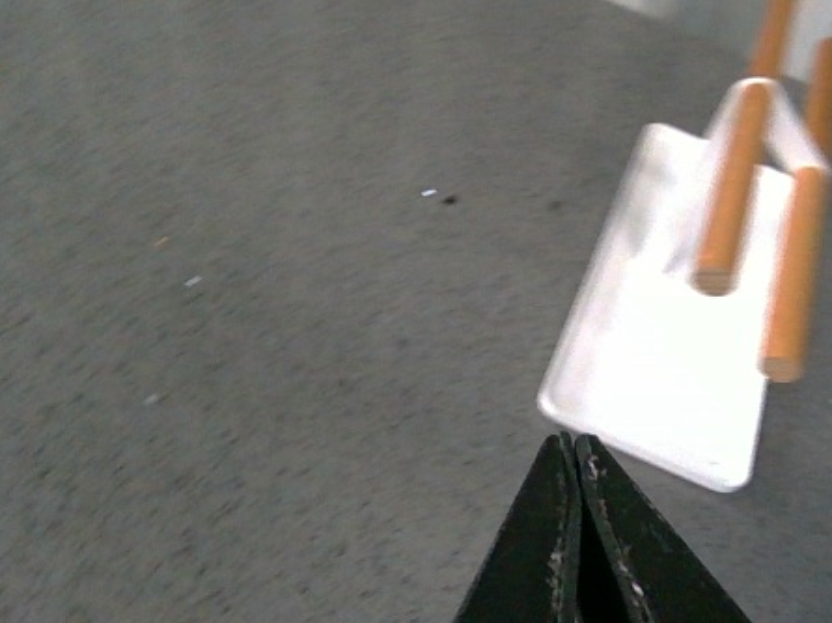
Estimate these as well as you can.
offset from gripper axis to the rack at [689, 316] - right by 0.102 m / down by 0.144 m
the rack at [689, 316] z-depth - 0.418 m
